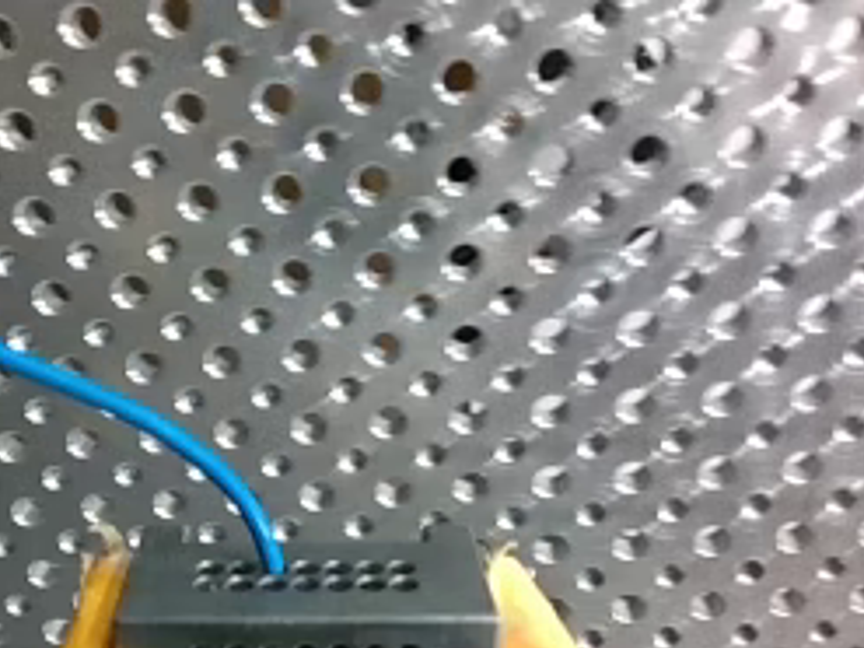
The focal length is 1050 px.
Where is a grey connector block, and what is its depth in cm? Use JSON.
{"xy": [362, 628], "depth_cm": 11.2}
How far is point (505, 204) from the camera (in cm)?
24.4
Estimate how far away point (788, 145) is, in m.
0.229
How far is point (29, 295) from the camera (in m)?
0.261
